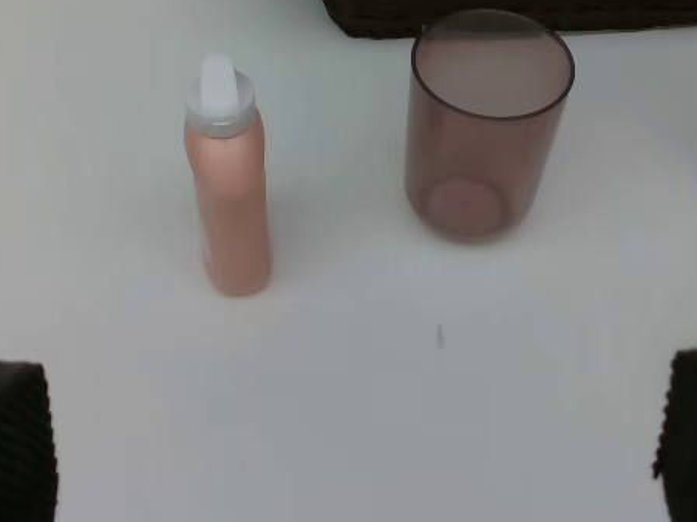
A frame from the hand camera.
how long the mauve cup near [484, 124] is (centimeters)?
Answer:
approximately 10.9 cm
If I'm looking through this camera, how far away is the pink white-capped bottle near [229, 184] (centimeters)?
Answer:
approximately 38.2 cm
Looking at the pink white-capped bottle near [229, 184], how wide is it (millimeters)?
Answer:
approximately 30 mm
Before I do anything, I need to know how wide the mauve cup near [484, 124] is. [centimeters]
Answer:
approximately 6.5 cm
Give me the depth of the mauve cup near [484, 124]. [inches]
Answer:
approximately 15.1 in
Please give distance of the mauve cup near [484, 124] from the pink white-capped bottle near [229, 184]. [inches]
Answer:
approximately 4.2 in
